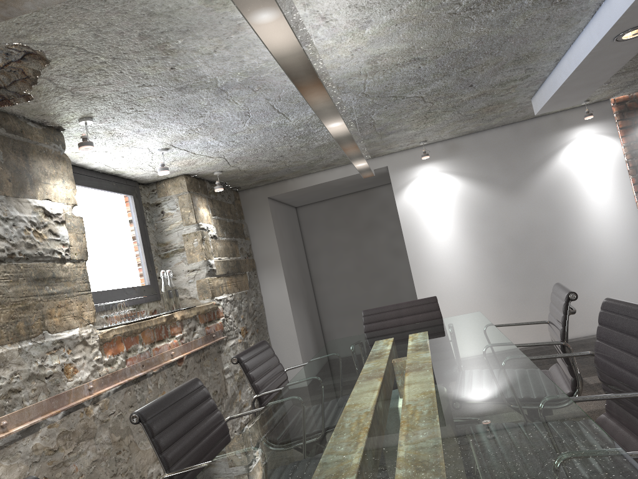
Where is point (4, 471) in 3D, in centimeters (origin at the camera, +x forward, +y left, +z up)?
(210, 119, -88)

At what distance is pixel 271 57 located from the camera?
8.44ft

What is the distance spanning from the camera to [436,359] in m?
2.11

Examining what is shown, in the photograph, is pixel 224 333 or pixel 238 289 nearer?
pixel 224 333

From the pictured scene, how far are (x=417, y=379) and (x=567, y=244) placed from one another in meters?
4.03

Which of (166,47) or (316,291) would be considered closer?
(166,47)

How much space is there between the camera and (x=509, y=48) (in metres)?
3.18

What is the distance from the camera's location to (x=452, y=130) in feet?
16.8

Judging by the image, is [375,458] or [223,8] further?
[223,8]

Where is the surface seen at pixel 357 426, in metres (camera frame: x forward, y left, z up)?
(1.46, -0.10, -0.49)

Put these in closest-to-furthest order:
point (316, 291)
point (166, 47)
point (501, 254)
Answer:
point (166, 47) < point (501, 254) < point (316, 291)

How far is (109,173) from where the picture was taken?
400cm

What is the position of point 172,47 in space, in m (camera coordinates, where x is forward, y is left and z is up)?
(2.26, 0.60, 0.78)

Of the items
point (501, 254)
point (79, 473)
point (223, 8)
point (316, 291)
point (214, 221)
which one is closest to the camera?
point (223, 8)

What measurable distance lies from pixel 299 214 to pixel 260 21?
608cm

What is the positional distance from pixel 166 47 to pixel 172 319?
1.95 metres

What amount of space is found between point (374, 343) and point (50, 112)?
1.96m

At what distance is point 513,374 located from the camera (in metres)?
1.65

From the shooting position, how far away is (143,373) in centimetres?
306

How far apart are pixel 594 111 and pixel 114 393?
15.9 ft

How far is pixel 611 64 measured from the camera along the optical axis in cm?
347

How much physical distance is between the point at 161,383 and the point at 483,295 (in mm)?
3313

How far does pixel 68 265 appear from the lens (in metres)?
2.74
